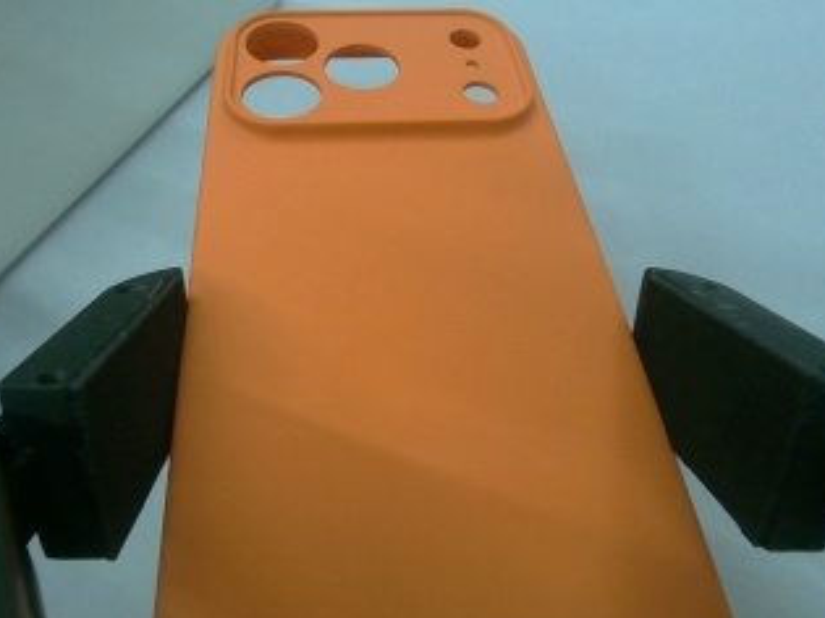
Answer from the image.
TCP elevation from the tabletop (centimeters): 5.2
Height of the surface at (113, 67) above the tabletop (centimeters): 4.0
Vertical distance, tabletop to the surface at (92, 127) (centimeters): 2.6
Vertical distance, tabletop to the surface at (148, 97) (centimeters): 1.8
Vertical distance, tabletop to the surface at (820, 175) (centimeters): 0.0
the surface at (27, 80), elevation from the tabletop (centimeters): 6.0
